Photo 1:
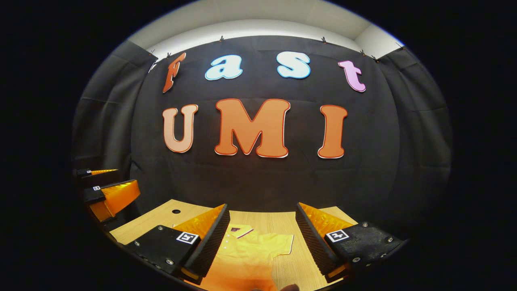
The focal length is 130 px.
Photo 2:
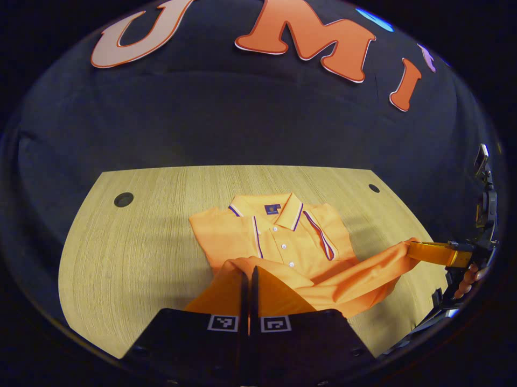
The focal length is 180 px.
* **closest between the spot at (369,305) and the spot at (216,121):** The spot at (369,305).
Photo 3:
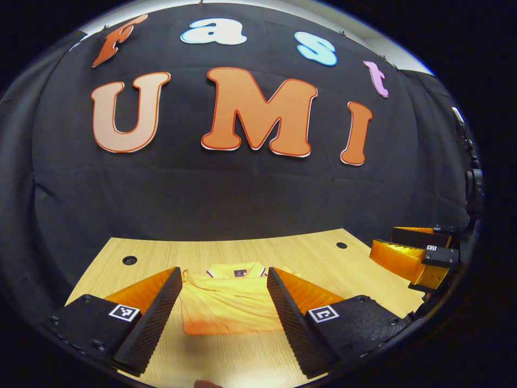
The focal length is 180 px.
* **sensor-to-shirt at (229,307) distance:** 34.9 centimeters.
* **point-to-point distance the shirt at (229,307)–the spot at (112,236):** 56.3 centimeters.
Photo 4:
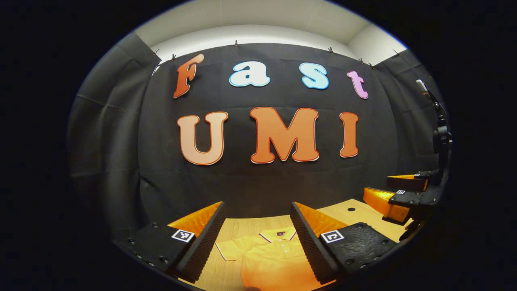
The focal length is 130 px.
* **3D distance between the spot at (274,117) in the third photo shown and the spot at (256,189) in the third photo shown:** 28.0 centimeters.
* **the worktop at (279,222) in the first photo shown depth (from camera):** 51.7 centimeters.
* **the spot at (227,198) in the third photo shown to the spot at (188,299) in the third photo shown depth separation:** 23.3 centimeters.
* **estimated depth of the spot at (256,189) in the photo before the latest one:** 59.4 centimeters.
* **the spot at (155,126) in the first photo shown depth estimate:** 57.5 centimeters.
